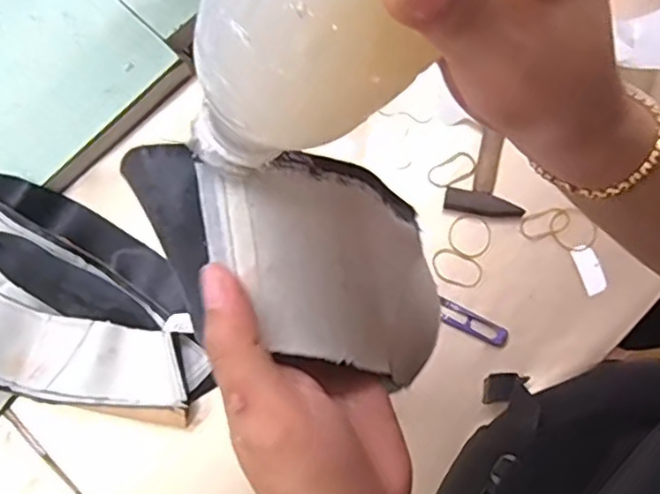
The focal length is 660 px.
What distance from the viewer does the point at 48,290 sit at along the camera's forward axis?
64.7 centimetres

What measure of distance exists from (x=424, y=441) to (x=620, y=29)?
489mm

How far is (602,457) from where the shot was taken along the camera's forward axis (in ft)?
1.285

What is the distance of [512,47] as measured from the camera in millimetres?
180

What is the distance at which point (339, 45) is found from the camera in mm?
171

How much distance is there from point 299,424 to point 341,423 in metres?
0.021

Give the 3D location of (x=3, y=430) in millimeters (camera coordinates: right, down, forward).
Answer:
(-321, 181, 648)

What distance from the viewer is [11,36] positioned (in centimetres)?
73.2

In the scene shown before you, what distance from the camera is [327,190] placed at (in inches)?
10.24

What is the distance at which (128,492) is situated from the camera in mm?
643

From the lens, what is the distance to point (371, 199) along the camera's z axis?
280 mm

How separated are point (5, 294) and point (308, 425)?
1.728 feet

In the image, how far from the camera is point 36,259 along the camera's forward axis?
0.634 metres

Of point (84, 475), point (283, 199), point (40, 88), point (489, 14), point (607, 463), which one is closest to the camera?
point (489, 14)

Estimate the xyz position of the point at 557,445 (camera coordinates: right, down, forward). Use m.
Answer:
(0.145, 0.127, 0.422)

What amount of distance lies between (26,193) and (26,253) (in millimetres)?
77

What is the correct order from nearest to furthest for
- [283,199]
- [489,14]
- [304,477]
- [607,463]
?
[489,14] → [304,477] → [283,199] → [607,463]

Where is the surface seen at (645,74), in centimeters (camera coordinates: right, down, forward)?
(33.1, -18.1, 69.2)

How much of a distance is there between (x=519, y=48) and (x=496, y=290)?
1.659 feet

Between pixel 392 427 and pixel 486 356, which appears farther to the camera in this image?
pixel 486 356

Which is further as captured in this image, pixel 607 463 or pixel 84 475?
pixel 84 475

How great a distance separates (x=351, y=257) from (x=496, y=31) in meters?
0.114

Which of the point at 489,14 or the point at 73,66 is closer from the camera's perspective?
the point at 489,14
